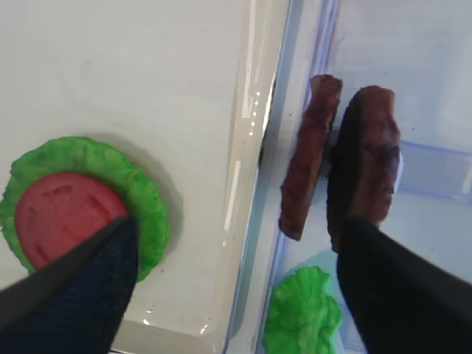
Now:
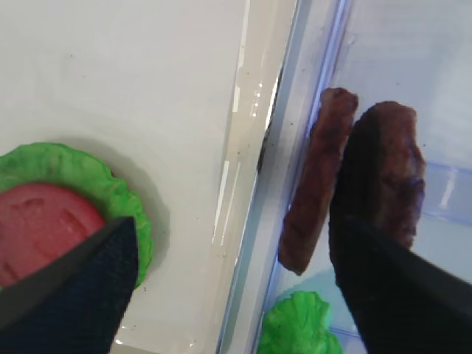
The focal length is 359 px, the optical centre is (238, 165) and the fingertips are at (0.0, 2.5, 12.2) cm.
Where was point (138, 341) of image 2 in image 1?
[157, 321]
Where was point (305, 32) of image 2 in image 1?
[299, 31]
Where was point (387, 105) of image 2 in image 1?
[369, 89]
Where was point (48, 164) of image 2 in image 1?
[74, 156]
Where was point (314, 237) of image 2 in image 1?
[307, 200]
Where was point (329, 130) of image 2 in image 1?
[316, 108]
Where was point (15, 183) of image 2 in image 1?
[45, 173]
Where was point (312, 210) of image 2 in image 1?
[303, 175]
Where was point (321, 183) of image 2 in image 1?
[310, 153]
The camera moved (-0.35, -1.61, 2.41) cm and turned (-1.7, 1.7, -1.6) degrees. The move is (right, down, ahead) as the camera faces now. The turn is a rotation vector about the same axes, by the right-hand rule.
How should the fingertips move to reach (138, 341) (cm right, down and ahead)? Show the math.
Same point in image 1: (157, 321)
Lens distortion: small
Without the rotation = (157, 321) rotated by (1.7, -1.7, 1.6) degrees = (143, 307)
Shift in y = 307 - 341 = -34 px
Pixels from centre = 307 - 165 = 142 px
Depth = (focal length * move down - pixels from centre * move ahead) / shift = (359 * (-1.61) - 142 * 2.41) / (-34) = (-577.99 - 342.22) / (-34) = -920.21 / (-34) = 27.1 cm
Right of the camera ~ -7.4 cm
Down from the camera ~ 13.2 cm
Offset = (right, down, depth) - fingertips = (-7.4, 13.2, 27.1) - (0.0, 2.5, 12.2) = (-7.4, 10.7, 14.9) cm
Is that point where the fingertips would close? no
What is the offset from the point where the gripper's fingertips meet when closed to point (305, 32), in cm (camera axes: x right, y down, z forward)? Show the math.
Same point in image 1: (299, 31)
Lens distortion: small
Without the rotation = (299, 31) rotated by (1.7, -1.7, 1.6) degrees = (293, 21)
Shift in x = 293 - 305 = -12 px
Pixels from centre = 293 - 238 = 55 px
Depth = (focal length * move right - pixels from centre * move ahead) / shift = (359 * (-0.35) - 55 * 2.41) / (-12) = (-125.65 - 132.55) / (-12) = -258.2 / (-12) = 21.5 cm
Right of the camera = (x - centre x) * depth / focal length = (305 - 238) * 21.5 / 359 = 4.0 cm
Down from the camera = (y - centre y) * depth / focal length = (32 - 165) * 21.5 / 359 = -8.0 cm
Offset = (right, down, depth) - fingertips = (4.0, -8.0, 21.5) - (0.0, 2.5, 12.2) = (4.0, -10.5, 9.3) cm
Is that point where the fingertips would close? no
